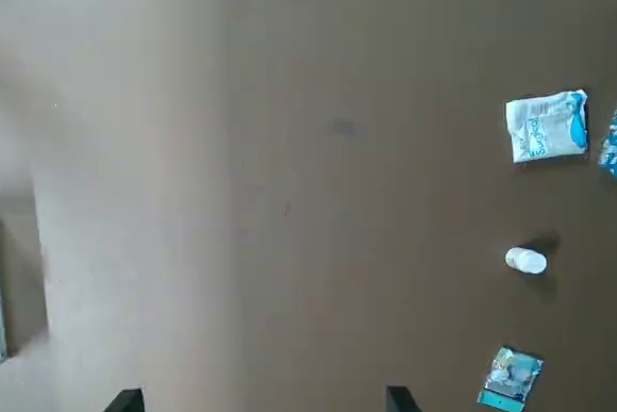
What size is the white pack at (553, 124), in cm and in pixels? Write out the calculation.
Actual size ≈ 10.7 cm
Opposite edges: (509, 131), (585, 120)
Size in pixels = sqrt((585 - 509)^2 + (131 - 120)^2) = 77 px
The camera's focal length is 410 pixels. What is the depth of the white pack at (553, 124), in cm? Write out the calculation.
Depth = focal length * actual size / size in pixels = 410 * 10.7 / 77 = 57.0 cm
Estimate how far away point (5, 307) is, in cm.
66.8
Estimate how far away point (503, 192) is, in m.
0.625
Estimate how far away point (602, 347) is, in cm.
65.1
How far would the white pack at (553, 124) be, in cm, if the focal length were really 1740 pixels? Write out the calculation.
Depth = focal length * actual size / size in pixels = 1740 * 10.7 / 77 = 241.8 cm
